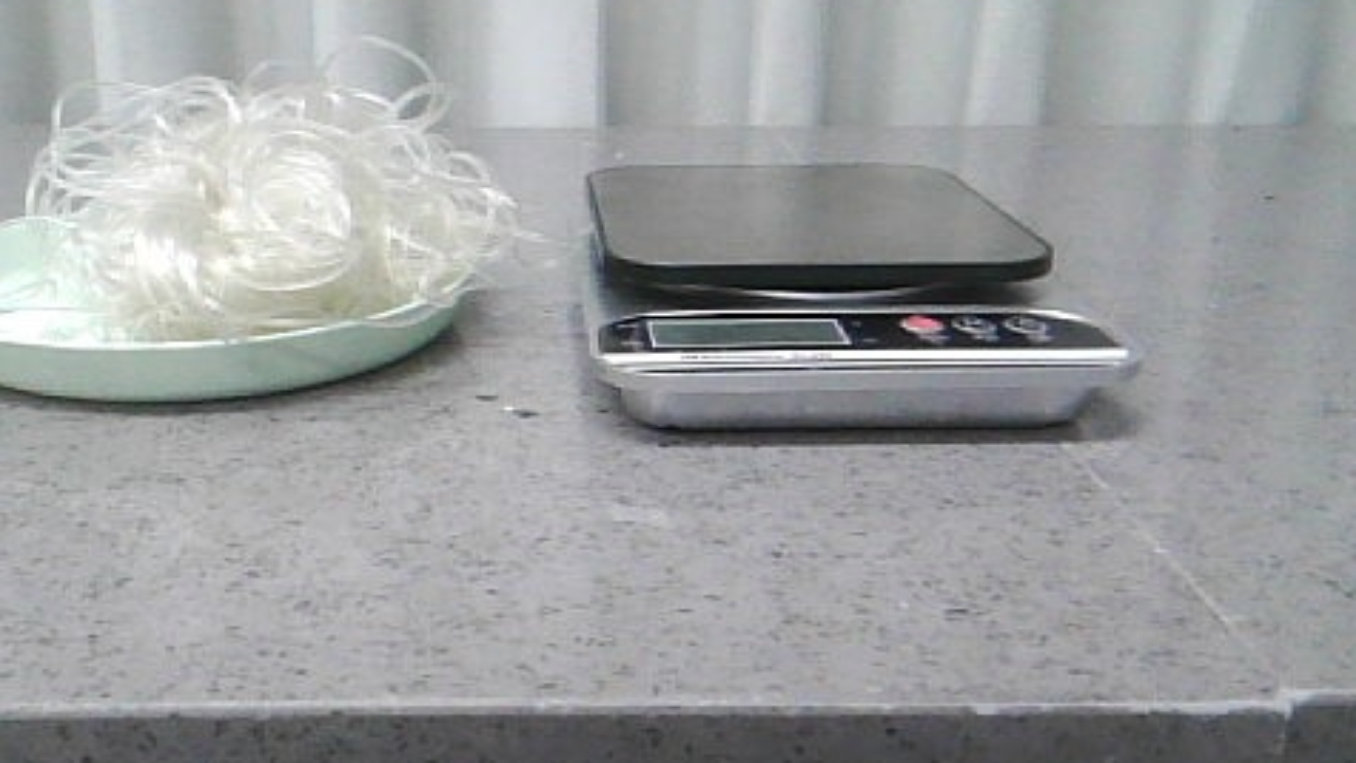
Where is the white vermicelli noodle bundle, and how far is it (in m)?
(326, 189), 0.396 m
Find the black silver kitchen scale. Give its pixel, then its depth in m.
(733, 297), 0.420 m
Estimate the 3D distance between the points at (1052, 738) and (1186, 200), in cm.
72.2
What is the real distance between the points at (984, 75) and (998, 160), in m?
0.05
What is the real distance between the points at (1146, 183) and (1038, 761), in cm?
76.0
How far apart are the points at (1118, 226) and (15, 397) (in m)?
0.76
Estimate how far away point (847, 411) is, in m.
0.37
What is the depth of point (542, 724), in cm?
26.0
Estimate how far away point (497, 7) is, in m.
0.85
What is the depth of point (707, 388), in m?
0.36
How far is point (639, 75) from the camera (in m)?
0.91
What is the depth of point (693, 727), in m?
0.26
